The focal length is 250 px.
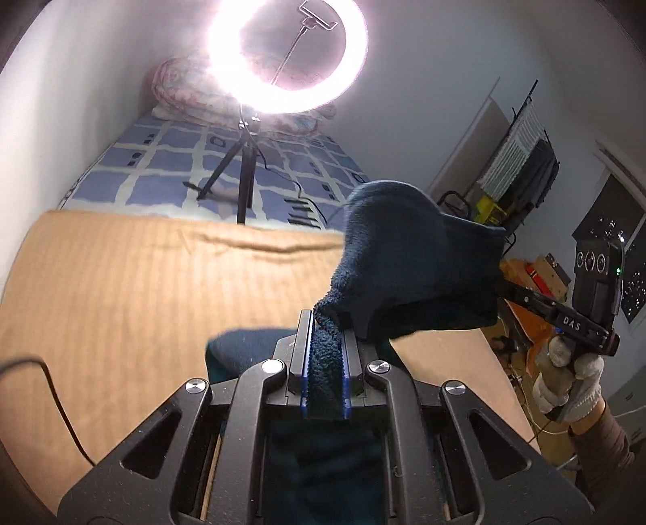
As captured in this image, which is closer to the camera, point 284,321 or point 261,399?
point 261,399

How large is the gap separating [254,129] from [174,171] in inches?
11.53

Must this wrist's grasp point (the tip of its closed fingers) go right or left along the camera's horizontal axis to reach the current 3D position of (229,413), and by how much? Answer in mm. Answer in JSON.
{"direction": "left", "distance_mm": 25}

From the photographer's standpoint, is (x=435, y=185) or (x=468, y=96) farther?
(x=435, y=185)

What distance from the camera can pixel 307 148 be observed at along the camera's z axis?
40.84 inches

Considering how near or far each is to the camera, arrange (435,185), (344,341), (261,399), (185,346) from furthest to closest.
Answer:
(435,185) > (185,346) > (344,341) > (261,399)

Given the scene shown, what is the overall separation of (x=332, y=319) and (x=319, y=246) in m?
0.391

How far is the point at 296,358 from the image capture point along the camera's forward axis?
8.3 centimetres

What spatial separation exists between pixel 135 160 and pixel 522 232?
3689mm

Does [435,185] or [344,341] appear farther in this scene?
[435,185]

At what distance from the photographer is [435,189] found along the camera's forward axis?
7.212 ft

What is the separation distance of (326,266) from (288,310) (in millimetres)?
139

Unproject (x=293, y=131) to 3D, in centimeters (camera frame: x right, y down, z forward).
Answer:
(-12.1, -50.9, 92.3)

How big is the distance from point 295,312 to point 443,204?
2.181 m

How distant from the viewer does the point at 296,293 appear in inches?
15.67

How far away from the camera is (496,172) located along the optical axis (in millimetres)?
1673

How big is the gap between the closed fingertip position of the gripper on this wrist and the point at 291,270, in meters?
0.304

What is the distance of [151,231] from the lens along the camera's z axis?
1.109ft

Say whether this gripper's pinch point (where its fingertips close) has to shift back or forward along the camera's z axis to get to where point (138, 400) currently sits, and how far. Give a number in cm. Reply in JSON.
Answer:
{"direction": "forward", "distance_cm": 4.2}

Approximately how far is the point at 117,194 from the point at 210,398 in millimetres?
544

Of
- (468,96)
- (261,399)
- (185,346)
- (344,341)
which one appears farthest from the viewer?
(468,96)

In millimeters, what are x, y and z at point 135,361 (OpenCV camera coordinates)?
(-210, 117, 202)

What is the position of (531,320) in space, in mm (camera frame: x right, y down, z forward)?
(1496, 460, 1270)

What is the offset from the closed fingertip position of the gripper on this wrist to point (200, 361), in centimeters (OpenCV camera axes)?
(-14.2, 8.6, 11.4)

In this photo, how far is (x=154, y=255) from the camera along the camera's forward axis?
0.317m

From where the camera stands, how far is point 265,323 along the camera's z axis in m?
0.333

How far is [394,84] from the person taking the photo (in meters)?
1.338
